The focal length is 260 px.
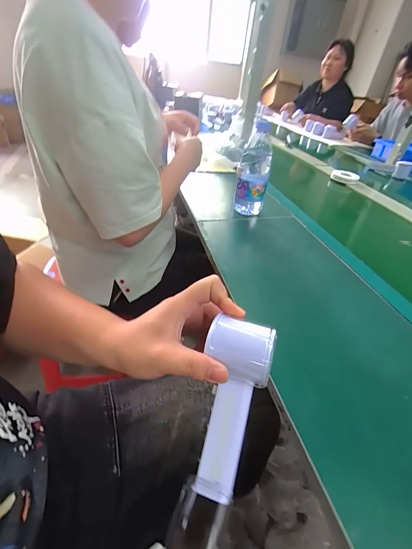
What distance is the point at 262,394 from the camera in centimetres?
41.3

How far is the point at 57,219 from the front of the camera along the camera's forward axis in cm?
54.7

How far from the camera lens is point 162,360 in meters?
0.231

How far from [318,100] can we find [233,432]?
260.3 cm

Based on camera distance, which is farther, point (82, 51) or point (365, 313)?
point (365, 313)

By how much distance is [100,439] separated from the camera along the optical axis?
0.327 m

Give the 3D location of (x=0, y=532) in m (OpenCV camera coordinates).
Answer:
(-0.173, 0.217, 0.221)

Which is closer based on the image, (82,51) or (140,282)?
(82,51)

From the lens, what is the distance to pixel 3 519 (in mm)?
226

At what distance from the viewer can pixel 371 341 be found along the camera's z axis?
1.635ft

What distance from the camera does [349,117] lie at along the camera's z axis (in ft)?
4.902

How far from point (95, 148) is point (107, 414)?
0.381 m

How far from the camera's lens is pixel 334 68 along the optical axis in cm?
200.9

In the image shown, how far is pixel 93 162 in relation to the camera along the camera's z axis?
1.351 ft

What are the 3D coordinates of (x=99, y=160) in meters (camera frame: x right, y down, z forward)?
(-0.165, -0.178, 0.409)

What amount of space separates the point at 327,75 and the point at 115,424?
2662 millimetres

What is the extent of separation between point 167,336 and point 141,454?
193mm

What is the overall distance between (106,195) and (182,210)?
0.458 meters

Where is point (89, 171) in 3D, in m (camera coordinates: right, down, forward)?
(-0.185, -0.165, 0.419)

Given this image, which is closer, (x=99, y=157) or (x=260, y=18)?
(x=99, y=157)

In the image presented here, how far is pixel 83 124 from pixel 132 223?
16.2 cm

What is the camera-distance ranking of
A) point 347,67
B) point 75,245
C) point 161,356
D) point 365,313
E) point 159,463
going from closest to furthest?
point 161,356
point 159,463
point 365,313
point 75,245
point 347,67

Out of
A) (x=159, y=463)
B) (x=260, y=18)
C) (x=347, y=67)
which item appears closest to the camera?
(x=159, y=463)
